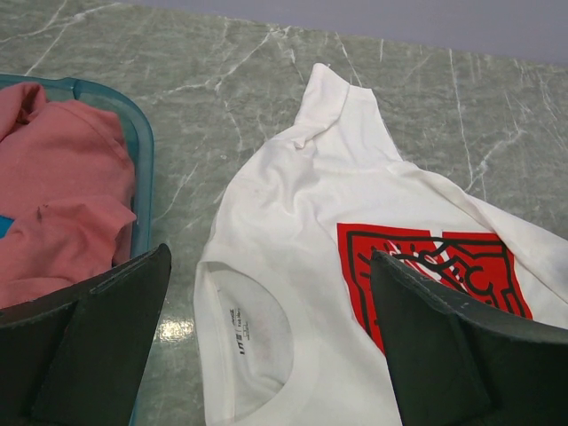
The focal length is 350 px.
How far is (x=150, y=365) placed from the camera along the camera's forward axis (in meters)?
0.321

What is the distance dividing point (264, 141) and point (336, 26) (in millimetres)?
293

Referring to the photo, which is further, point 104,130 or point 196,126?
point 196,126

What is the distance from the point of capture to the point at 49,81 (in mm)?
332

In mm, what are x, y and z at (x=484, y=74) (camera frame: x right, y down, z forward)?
(388, -272, 662)

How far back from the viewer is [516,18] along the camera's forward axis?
0.635 metres

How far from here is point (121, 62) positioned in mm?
464

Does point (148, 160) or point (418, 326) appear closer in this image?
point (418, 326)

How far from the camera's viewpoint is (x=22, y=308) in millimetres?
83

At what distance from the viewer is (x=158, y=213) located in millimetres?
386

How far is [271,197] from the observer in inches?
16.87

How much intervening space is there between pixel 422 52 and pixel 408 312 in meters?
0.674

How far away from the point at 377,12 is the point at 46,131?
0.548 meters

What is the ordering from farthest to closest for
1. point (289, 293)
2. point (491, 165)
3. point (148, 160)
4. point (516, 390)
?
point (491, 165)
point (289, 293)
point (148, 160)
point (516, 390)

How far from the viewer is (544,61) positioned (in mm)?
738

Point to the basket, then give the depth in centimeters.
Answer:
(143, 151), 32.4 centimeters

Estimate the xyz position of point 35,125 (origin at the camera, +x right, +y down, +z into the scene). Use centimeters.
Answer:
(-20.1, -7.3, 27.9)

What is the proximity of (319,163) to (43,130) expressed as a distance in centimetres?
31.1
